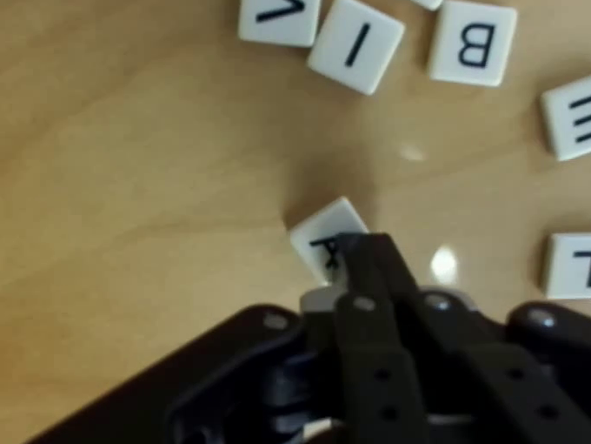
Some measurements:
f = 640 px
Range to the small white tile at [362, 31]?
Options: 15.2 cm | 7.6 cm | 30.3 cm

15.2 cm

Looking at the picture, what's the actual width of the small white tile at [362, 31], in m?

0.018 m

